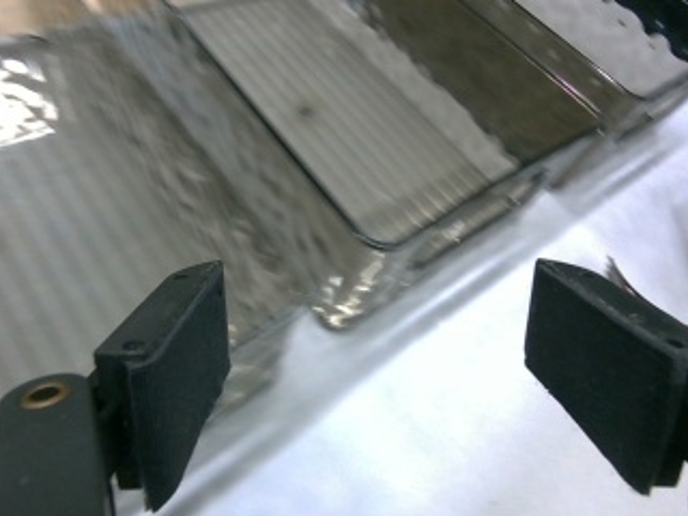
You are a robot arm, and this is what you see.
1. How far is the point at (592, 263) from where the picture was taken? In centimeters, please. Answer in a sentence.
The distance between the lens and the point at (592, 263) is 27.8 centimetres.
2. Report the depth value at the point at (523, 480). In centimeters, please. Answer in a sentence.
The camera depth at the point at (523, 480) is 20.0 centimetres.
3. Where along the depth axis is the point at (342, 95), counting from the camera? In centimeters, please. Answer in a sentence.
The distance between the lens and the point at (342, 95) is 30.8 centimetres.
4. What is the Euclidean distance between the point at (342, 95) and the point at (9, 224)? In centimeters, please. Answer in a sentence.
Measured in 3D, the distance from the point at (342, 95) to the point at (9, 224) is 20.3 centimetres.
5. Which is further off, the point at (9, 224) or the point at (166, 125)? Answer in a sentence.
In terms of distance to the camera, between the point at (9, 224) and the point at (166, 125) the larger belongs to the point at (166, 125).
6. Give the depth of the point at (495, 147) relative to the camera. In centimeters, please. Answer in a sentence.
The camera sees the point at (495, 147) at a depth of 27.9 centimetres.
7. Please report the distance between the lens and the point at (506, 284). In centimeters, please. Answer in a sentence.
From where the picture was taken, the point at (506, 284) is about 25.5 centimetres away.
